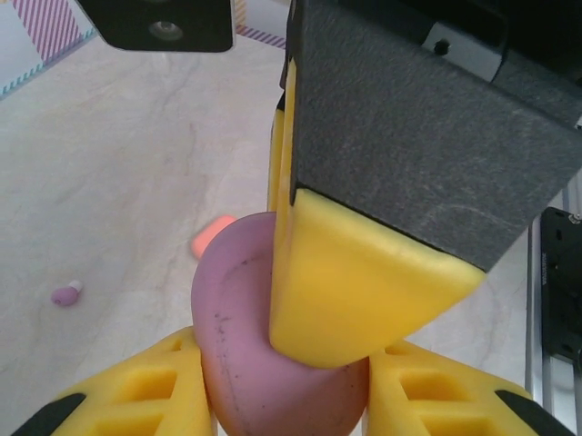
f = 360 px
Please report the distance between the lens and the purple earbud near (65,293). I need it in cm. Approximately 33.0 centimeters.
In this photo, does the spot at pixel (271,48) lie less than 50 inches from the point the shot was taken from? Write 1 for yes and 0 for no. 1
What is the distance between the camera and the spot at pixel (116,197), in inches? Around 16.2 inches.
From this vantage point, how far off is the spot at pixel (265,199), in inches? Somewhere near 17.0 inches.
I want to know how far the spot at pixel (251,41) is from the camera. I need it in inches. Around 24.5 inches.
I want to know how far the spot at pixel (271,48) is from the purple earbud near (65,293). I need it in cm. They're about 49.8 centimeters apart.
